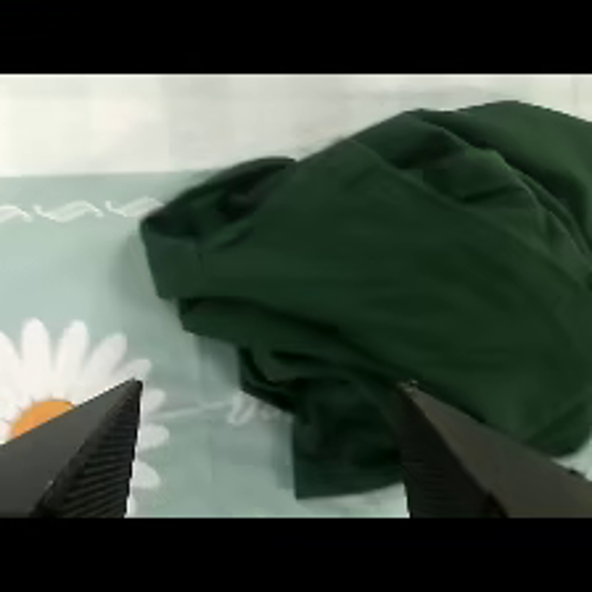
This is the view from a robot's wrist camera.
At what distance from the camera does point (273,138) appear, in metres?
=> 0.375 m
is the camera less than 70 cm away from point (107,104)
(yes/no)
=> Yes
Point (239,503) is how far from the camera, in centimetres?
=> 36.0 cm
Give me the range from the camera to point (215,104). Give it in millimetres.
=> 360 mm
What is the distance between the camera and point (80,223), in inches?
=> 12.8 in
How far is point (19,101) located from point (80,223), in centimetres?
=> 6.6 cm
